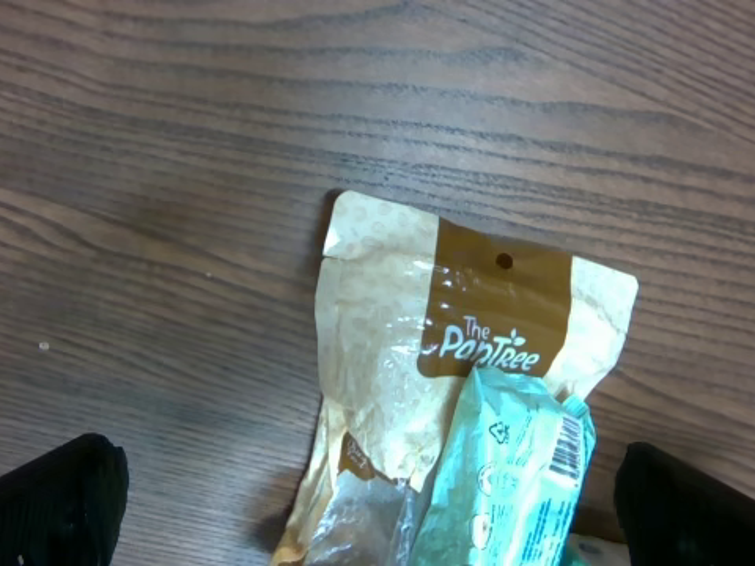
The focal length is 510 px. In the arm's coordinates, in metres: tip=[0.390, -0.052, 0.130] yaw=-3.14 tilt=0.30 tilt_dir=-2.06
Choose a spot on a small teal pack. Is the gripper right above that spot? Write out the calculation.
Small teal pack: at (513, 464)
Spot straight below the gripper: (324, 318)
Offset right in the picture ≈ 0.072 m
Offset up in the picture ≈ -0.056 m
Picture right, in the arm's axes = (cos(yaw), sin(yaw)) = (cos(-3.14), sin(-3.14)) = (-1.000, -0.002)
Picture up, in the arm's axes = (-sin(yaw), cos(yaw)) = (0.002, -1.000)
Move = offset right × picture right + offset up × picture up = 0.072 × (-1.000, -0.002) + (-0.056) × (0.002, -1.000) = (-0.072, 0.056) m
Goal = tip + move = (0.390, -0.052) + (-0.072, 0.056) = (0.318, 0.004) m
Length of the move = √((-0.072)² + 0.056²) = 0.091 m
Lined up (within 0.02 m)? 0.091 ≥ 0.02, so no
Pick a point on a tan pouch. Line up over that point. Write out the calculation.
Tan pouch: at (447, 297)
Spot straight below the gripper: (324, 318)
Offset right in the picture ≈ 0.048 m
Offset up in the picture ≈ 0.008 m
Picture right, in the arm's axes = (cos(yaw), sin(yaw)) = (cos(-3.14), sin(-3.14)) = (-1.000, -0.002)
Picture up, in the arm's axes = (-sin(yaw), cos(yaw)) = (0.002, -1.000)
Move = offset right × picture right + offset up × picture up = 0.048 × (-1.000, -0.002) + 0.008 × (0.002, -1.000) = (-0.048, -0.008) m
Goal = tip + move = (0.390, -0.052) + (-0.048, -0.008) = (0.342, -0.060) m
Length of the move = √((-0.048)² + (-0.008)²) = 0.049 m
Already lined up (within 0.02 m)? 0.049 ≥ 0.02, so no
